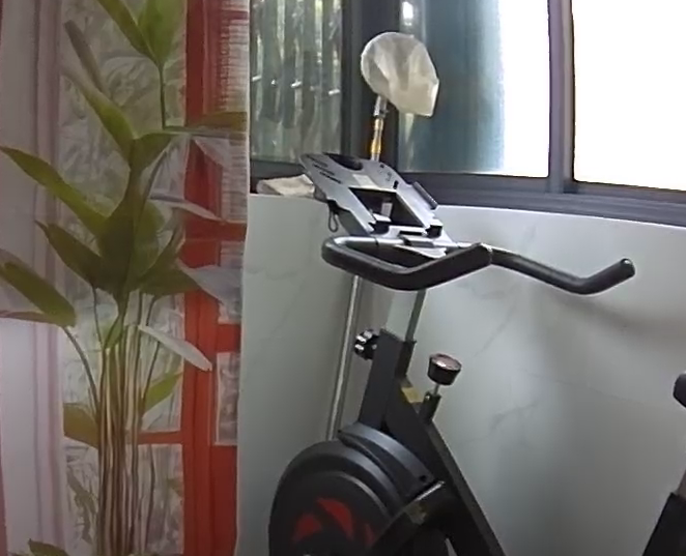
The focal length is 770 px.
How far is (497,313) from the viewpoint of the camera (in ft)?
4.95

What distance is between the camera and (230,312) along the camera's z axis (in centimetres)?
118.3

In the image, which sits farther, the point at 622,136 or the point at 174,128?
the point at 622,136

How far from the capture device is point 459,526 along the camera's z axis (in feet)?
3.93

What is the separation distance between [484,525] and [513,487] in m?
0.30

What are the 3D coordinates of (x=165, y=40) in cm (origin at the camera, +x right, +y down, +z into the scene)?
(-24.3, -35.8, 108.8)

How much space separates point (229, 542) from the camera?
1205 mm

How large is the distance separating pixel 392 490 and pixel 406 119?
96.0 cm

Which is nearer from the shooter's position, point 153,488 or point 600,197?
point 153,488

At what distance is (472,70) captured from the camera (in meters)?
1.79

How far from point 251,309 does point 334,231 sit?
35.6 centimetres

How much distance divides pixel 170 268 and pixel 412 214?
1.555ft

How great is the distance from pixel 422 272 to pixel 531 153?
0.77 meters

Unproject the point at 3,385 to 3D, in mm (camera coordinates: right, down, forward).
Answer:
(-452, 134, 959)

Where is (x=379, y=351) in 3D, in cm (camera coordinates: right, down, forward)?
(6.3, 12.5, 134.0)

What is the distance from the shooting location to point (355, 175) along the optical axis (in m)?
1.40

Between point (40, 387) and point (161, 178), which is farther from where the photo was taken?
point (161, 178)

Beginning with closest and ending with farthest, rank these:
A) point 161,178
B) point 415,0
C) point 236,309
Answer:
point 161,178, point 236,309, point 415,0

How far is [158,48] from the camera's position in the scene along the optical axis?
108.0 centimetres

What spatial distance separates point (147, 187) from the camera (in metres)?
1.08

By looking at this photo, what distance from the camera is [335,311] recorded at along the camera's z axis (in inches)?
68.44

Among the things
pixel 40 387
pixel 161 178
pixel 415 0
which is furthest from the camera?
pixel 415 0

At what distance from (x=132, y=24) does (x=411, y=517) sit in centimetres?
87.7
